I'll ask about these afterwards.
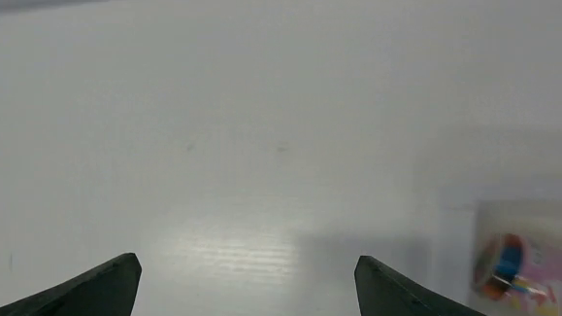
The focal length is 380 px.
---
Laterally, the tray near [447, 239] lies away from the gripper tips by 14.0 cm to the right.
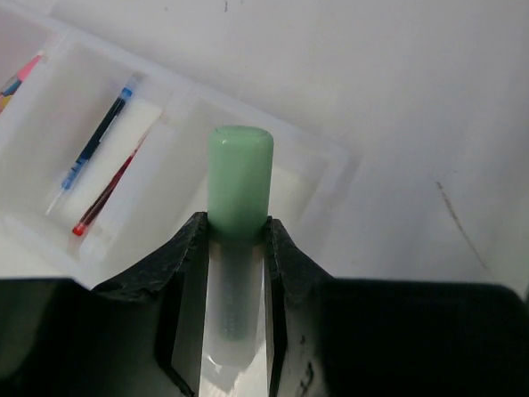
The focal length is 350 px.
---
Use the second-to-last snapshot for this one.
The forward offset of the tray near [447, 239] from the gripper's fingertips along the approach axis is 8.1 cm.
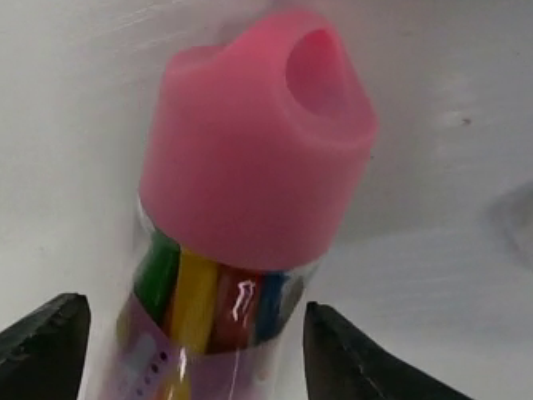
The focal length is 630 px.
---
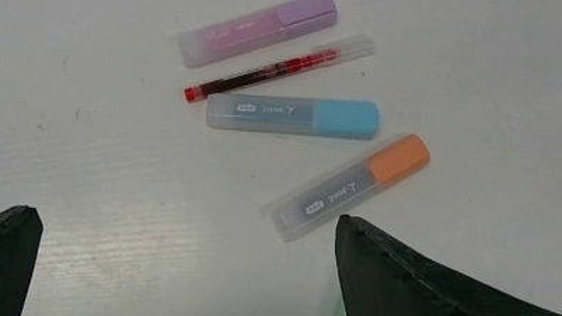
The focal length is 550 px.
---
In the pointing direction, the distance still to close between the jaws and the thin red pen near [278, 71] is 21.5 cm.
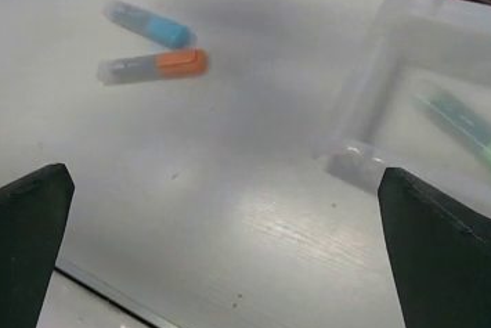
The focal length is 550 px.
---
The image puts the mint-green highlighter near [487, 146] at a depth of 39.5 cm.
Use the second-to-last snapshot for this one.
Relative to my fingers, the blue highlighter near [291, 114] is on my right.
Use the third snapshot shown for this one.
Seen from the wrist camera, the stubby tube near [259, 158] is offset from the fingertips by 1.4 cm to the right.
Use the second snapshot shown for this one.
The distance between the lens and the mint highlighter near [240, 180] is 12.9 cm.
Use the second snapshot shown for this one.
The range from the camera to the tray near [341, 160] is 21.9 cm.
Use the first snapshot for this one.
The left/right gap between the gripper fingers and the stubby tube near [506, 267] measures 15.0 cm to the right.
